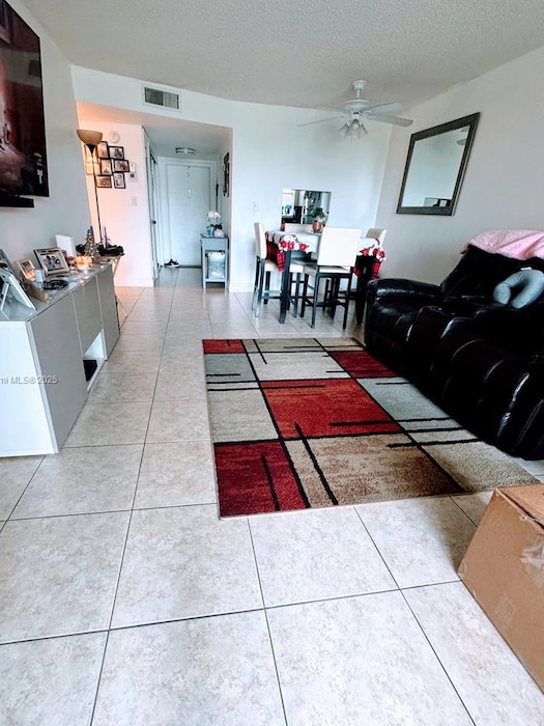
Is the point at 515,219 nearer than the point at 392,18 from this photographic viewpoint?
No

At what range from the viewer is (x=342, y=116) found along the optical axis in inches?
186

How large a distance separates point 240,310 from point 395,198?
106 inches

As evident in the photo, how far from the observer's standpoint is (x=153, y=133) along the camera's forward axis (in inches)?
191

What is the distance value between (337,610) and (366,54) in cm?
403

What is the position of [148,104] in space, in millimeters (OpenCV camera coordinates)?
(-1391, -2856, 3908)

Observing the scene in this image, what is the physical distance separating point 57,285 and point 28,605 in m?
1.59

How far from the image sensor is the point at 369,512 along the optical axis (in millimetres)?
1430

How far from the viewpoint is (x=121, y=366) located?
2591 millimetres

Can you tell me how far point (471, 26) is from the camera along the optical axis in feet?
8.95

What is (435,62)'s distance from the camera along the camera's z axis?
130 inches

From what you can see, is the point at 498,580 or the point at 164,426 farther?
the point at 164,426

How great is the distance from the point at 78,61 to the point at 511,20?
3.61m

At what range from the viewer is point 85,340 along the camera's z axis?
212cm

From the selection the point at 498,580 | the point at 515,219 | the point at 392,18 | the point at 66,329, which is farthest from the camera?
the point at 515,219

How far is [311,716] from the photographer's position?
0.80 metres

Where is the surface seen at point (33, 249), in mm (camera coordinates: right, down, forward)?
(-1720, -805, 2419)

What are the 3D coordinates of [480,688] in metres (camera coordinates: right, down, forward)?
(0.55, 0.86, 0.90)

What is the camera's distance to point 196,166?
6.92 metres

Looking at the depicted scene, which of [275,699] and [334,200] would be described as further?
[334,200]

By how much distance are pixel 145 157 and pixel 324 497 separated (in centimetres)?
505

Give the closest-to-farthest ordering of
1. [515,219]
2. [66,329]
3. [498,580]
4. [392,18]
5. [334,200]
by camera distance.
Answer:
[498,580] < [66,329] < [392,18] < [515,219] < [334,200]

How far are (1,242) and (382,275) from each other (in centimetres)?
460
